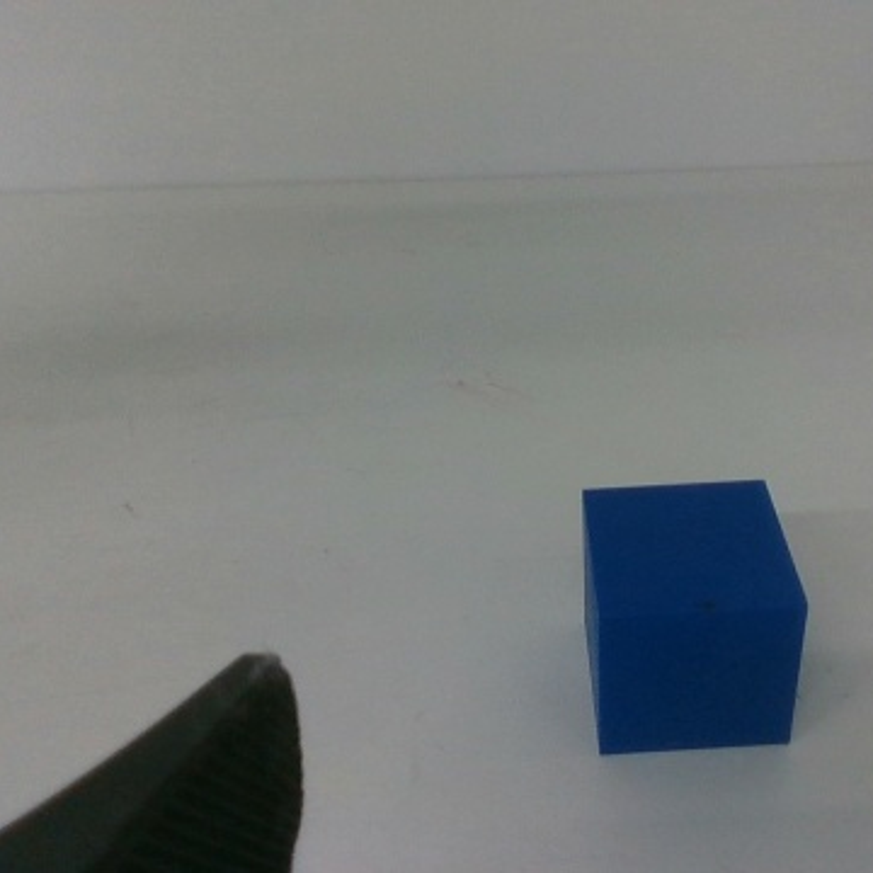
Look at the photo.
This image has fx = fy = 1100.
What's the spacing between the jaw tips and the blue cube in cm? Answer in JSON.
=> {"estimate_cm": 14.5}
